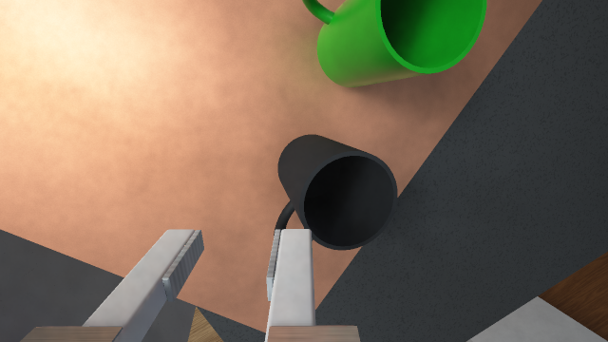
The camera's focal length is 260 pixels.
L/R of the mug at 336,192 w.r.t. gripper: Right
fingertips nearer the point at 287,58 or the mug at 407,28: The point at 287,58
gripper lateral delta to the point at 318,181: Right by 44 mm
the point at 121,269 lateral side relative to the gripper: Left
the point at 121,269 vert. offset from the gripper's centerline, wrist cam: Down by 107 mm
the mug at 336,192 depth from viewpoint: 262 mm
